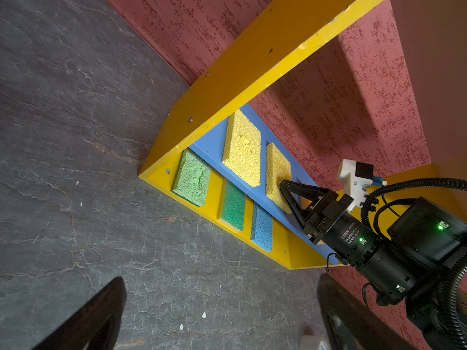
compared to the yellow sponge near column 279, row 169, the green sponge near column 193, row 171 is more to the left in this shot.
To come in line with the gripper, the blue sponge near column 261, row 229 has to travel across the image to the left.
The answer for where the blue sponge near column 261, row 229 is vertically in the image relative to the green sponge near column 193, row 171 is down.
